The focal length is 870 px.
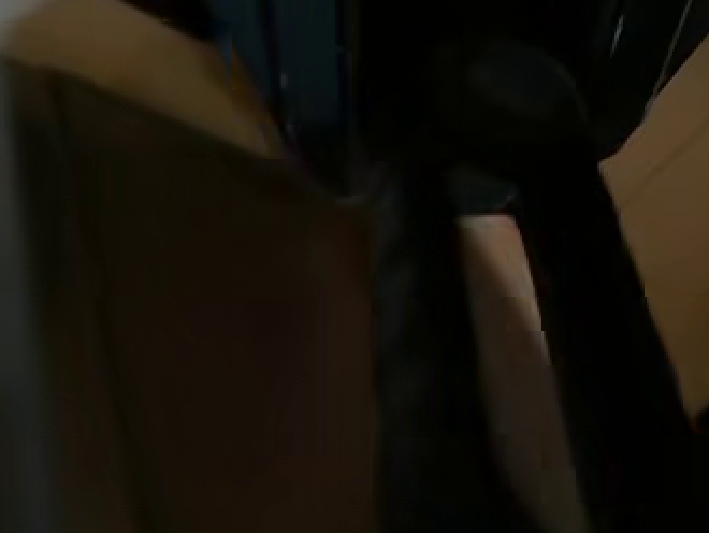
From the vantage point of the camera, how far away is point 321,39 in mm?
76

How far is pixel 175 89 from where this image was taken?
2.941 ft

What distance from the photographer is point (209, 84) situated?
916 mm

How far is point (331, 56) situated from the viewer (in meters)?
0.077

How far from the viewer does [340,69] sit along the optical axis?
7.8 centimetres

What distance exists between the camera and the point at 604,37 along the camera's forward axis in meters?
0.081
